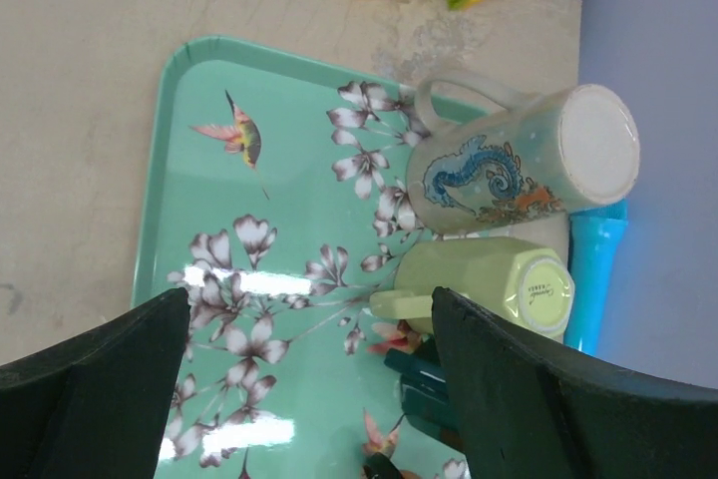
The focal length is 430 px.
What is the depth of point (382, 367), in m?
0.35
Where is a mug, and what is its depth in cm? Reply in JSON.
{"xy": [538, 160], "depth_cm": 25.4}
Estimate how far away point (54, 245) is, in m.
0.28
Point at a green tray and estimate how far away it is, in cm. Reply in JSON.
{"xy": [282, 259], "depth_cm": 32.6}
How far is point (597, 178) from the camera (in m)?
0.25
